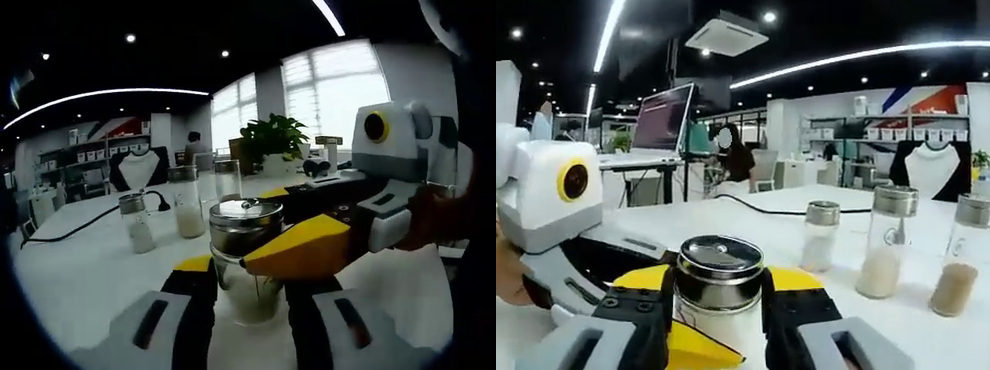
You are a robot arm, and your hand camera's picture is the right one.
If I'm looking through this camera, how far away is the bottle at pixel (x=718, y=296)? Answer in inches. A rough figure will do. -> Approximately 4 in.
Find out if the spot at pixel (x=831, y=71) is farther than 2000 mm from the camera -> Yes.
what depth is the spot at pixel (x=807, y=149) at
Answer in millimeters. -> Approximately 5724 mm.
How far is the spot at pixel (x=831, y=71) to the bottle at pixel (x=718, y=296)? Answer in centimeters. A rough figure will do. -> Approximately 579 cm.
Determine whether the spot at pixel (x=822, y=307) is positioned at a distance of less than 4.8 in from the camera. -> Yes.
